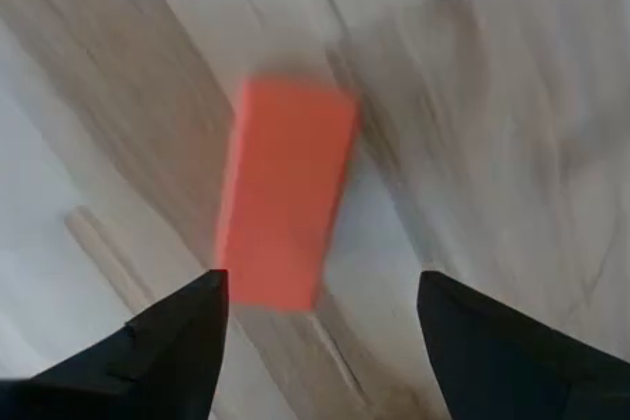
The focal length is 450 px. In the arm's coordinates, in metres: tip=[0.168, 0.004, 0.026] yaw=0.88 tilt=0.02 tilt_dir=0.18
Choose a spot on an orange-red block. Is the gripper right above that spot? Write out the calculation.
Orange-red block: pixel (281, 189)
Spot straight below the gripper: (325, 253)
Gap right in the picture ≈ -0.012 m
Gap up in the picture ≈ 0.019 m
Picture right, in the arm's axes = (cos(yaw), sin(yaw)) = (cos(0.88), sin(0.88)) = (0.637, 0.771)
Picture up, in the arm's axes = (-sin(yaw), cos(yaw)) = (-0.771, 0.637)
Move = gap right × picture right + gap up × picture up = -0.012 × (0.637, 0.771) + 0.019 × (-0.771, 0.637) = (-0.022, 0.003) m
Target = tip + move = (0.168, 0.004) + (-0.022, 0.003) = (0.146, 0.007) m
Distance to move = √((-0.022)² + 0.003²) = 0.022 m
Lined up (within 0.02 m)? 0.022 ≥ 0.02, so no
